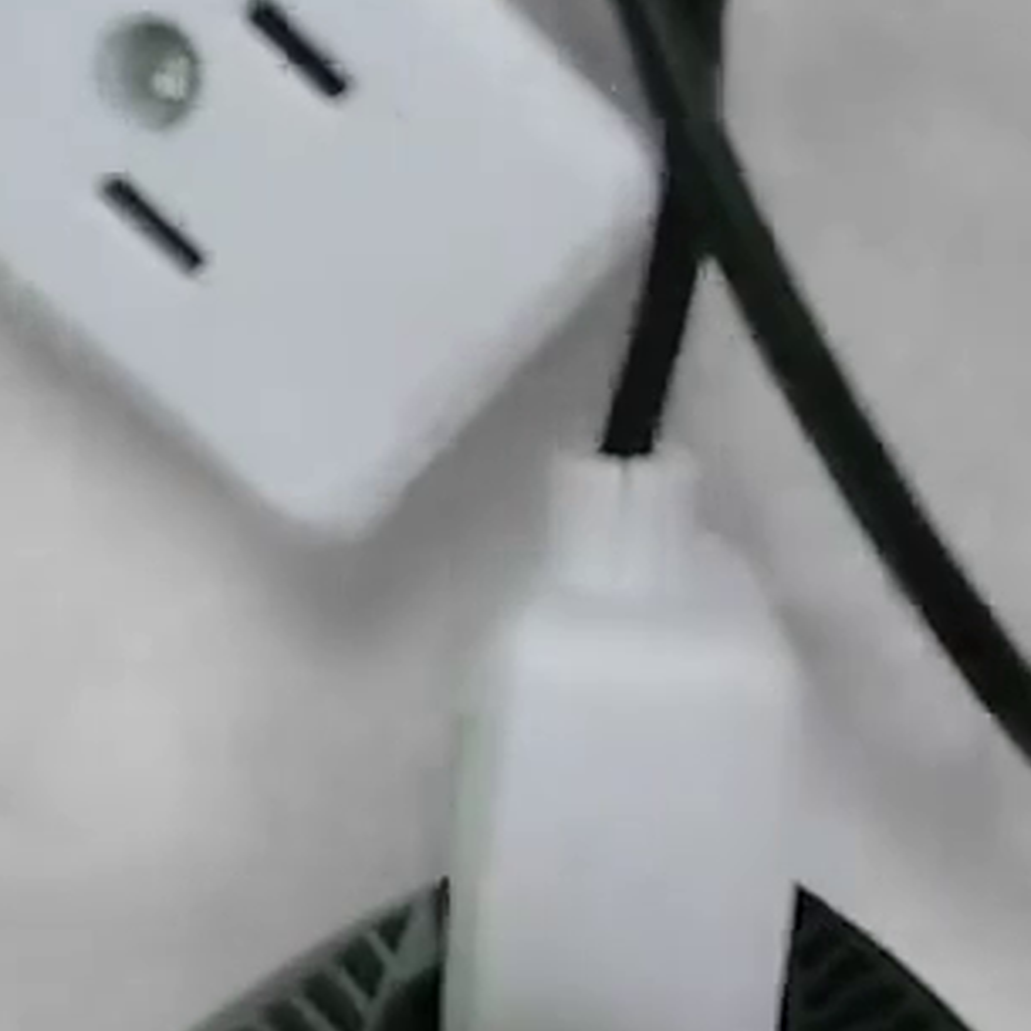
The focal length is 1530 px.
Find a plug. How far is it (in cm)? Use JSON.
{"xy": [616, 829], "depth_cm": 9.2}
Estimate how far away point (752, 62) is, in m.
0.087
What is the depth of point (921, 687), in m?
0.106
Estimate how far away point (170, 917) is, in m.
0.113
